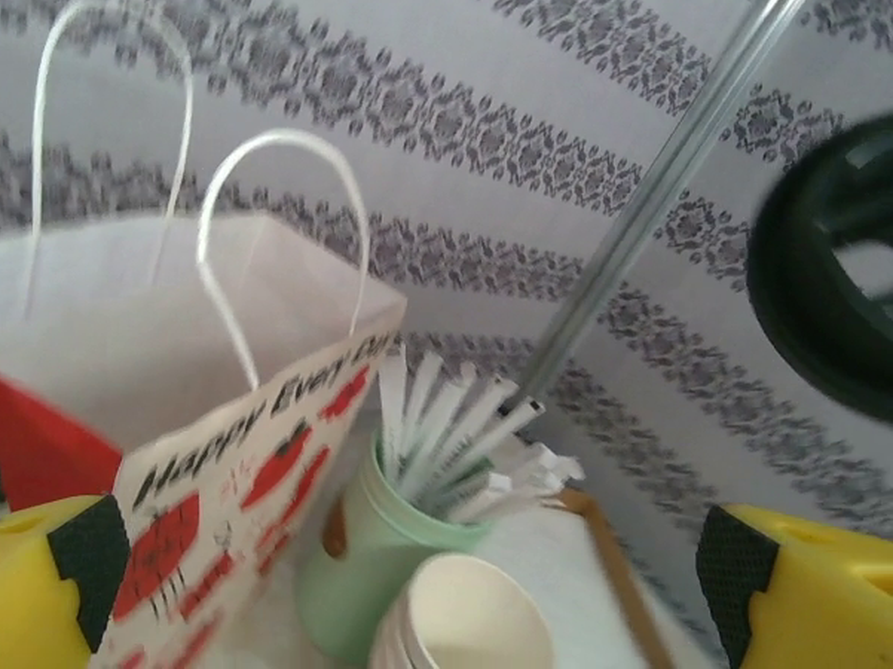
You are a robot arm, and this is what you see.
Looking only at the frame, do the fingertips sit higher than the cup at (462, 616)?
Yep.
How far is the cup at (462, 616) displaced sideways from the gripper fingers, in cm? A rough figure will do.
Right 3 centimeters.
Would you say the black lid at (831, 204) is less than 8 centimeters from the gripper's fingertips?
Nope.
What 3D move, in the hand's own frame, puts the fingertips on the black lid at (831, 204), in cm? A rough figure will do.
Right 11 centimeters, up 3 centimeters and forward 7 centimeters.
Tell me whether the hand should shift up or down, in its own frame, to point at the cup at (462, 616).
Down.
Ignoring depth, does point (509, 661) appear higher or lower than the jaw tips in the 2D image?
Lower.
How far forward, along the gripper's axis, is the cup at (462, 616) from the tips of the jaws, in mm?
169 millimeters.
